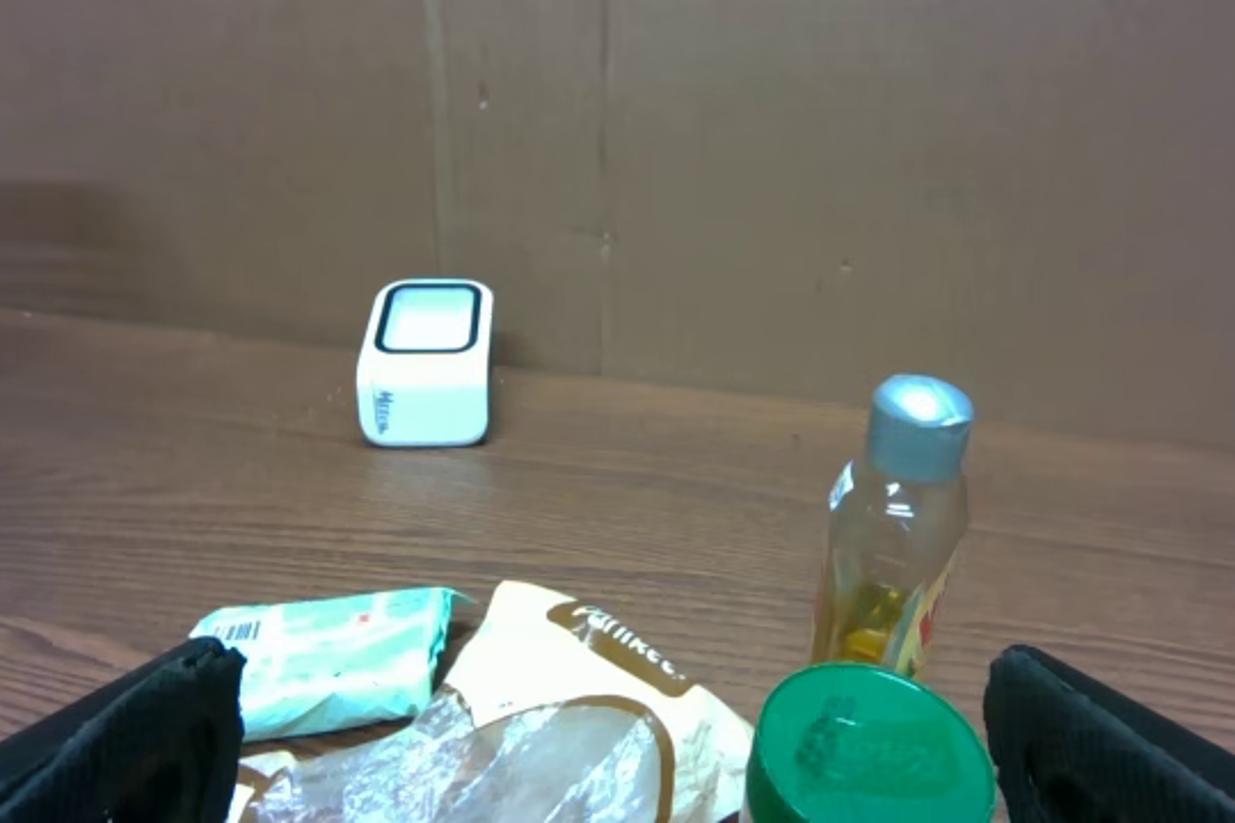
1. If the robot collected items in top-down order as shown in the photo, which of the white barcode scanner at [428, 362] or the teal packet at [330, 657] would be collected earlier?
the white barcode scanner
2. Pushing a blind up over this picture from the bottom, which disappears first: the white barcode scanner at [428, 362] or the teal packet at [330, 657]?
the teal packet
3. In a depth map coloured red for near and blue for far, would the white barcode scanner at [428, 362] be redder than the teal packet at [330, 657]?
no
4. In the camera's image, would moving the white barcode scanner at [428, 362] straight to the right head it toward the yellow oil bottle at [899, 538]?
yes
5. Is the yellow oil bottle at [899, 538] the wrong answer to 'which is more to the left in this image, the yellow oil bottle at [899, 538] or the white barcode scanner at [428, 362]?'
yes
